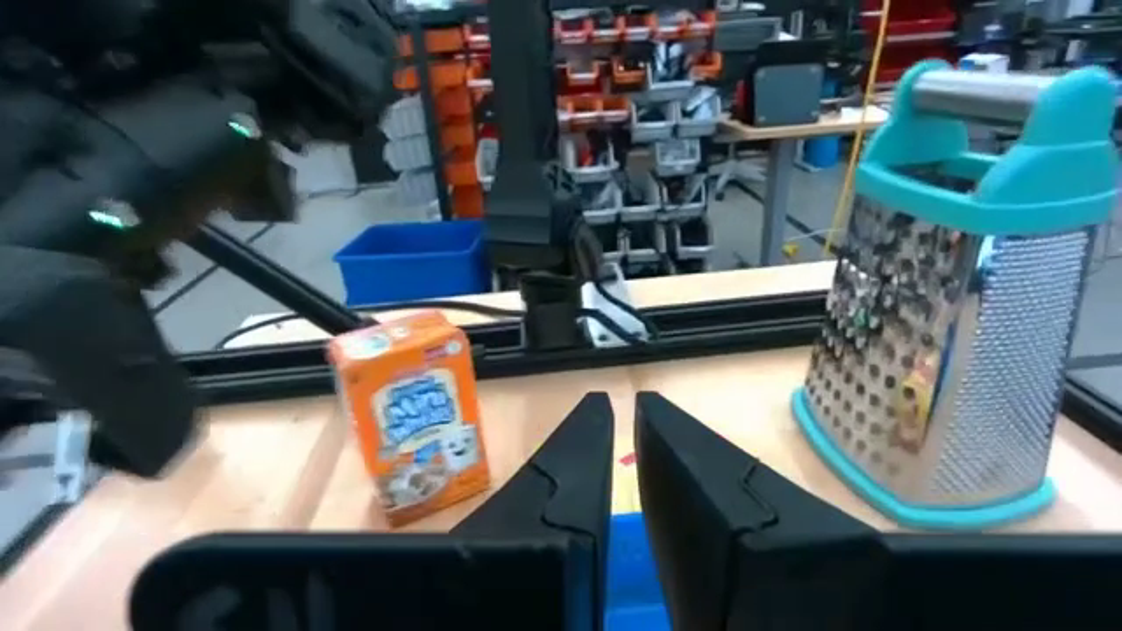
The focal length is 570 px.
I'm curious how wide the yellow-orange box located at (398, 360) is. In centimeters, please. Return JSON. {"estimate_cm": 7.3}
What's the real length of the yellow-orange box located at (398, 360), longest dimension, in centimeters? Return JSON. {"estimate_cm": 12.6}
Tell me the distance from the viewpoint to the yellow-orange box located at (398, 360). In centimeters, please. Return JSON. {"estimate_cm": 32.4}
